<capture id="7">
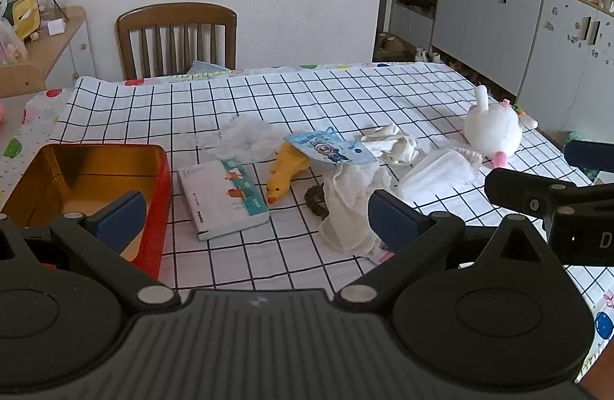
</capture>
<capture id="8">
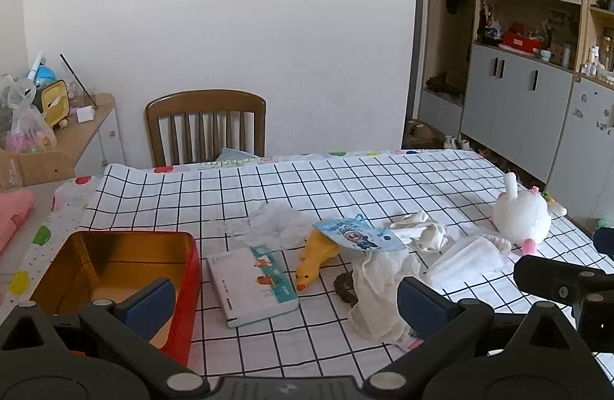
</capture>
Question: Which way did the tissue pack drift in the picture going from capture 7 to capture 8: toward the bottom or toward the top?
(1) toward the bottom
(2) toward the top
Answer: (1) toward the bottom

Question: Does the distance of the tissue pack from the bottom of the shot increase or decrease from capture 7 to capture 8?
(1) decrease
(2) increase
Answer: (1) decrease

